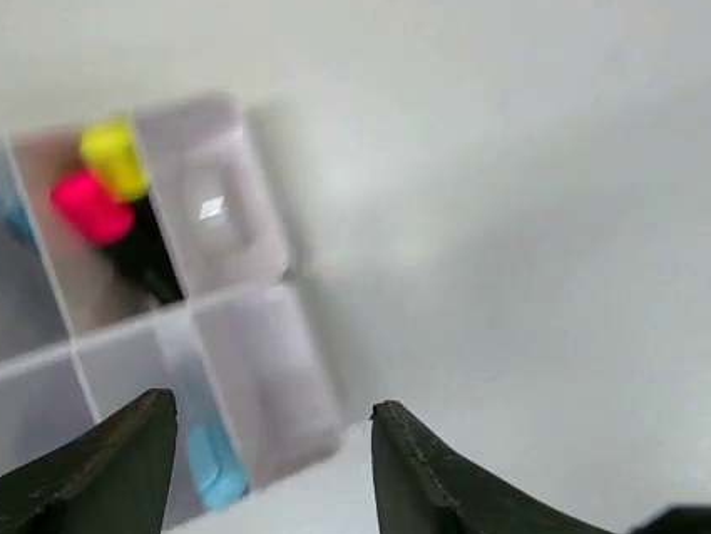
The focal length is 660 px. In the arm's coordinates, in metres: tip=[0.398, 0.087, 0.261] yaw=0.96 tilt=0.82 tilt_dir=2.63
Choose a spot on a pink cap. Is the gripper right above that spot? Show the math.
Pink cap: pixel (92, 208)
Where the gripper would land: (333, 334)
Offset right in the image ≈ -0.112 m
Offset up in the image ≈ 0.066 m
Image right, in the arm's axes = (cos(yaw), sin(yaw)) = (cos(0.96), sin(0.96)) = (0.574, 0.819)
Image up, in the arm's axes = (-sin(yaw), cos(yaw)) = (-0.819, 0.574)
Move = offset right · image right + offset up · image up = -0.112 · (0.574, 0.819) + 0.066 · (-0.819, 0.574) = (-0.118, -0.054) m
New position = tip + move = (0.398, 0.087) + (-0.118, -0.054) = (0.280, 0.033) m
Distance to move = √((-0.118)² + (-0.054)²) = 0.130 m
Lined up (within 0.02 m)? 0.130 ≥ 0.02, so no
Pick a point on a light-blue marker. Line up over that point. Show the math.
Light-blue marker: pixel (209, 467)
Where the gripper would land: (333, 334)
Offset right in the image ≈ -0.053 m
Offset up in the image ≈ -0.057 m
Image right, in the arm's axes = (cos(yaw), sin(yaw)) = (cos(0.96), sin(0.96)) = (0.574, 0.819)
Image up, in the arm's axes = (-sin(yaw), cos(yaw)) = (-0.819, 0.574)
Move = offset right · image right + offset up · image up = -0.053 · (0.574, 0.819) + (-0.057) · (-0.819, 0.574) = (0.016, -0.076) m
New position = tip + move = (0.398, 0.087) + (0.016, -0.076) = (0.414, 0.011) m
Distance to move = √(0.016² + (-0.076)²) = 0.078 m
Lined up before moving (within 0.02 m)? 0.078 ≥ 0.02, so no
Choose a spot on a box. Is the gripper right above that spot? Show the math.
Box: pixel (246, 230)
Where the gripper would land: (333, 334)
Offset right in the image ≈ -0.050 m
Offset up in the image ≈ 0.061 m
Image right, in the arm's axes = (cos(yaw), sin(yaw)) = (cos(0.96), sin(0.96)) = (0.574, 0.819)
Image up, in the arm's axes = (-sin(yaw), cos(yaw)) = (-0.819, 0.574)
Move = offset right · image right + offset up · image up = -0.050 · (0.574, 0.819) + 0.061 · (-0.819, 0.574) = (-0.079, -0.006) m
New position = tip + move = (0.398, 0.087) + (-0.079, -0.006) = (0.319, 0.081) m
Distance to move = √((-0.079)² + (-0.006)²) = 0.079 m
Lined up (within 0.02 m)? 0.079 ≥ 0.02, so no
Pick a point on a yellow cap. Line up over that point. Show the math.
Yellow cap: pixel (114, 151)
Where the gripper would land: (333, 334)
Offset right in the image ≈ -0.097 m
Offset up in the image ≈ 0.090 m
Image right, in the arm's axes = (cos(yaw), sin(yaw)) = (cos(0.96), sin(0.96)) = (0.574, 0.819)
Image up, in the arm's axes = (-sin(yaw), cos(yaw)) = (-0.819, 0.574)
Move = offset right · image right + offset up · image up = -0.097 · (0.574, 0.819) + 0.090 · (-0.819, 0.574) = (-0.129, -0.028) m
New position = tip + move = (0.398, 0.087) + (-0.129, -0.028) = (0.269, 0.059) m
Distance to move = √((-0.129)² + (-0.028)²) = 0.132 m
Lined up before moving (within 0.02 m)? 0.132 ≥ 0.02, so no
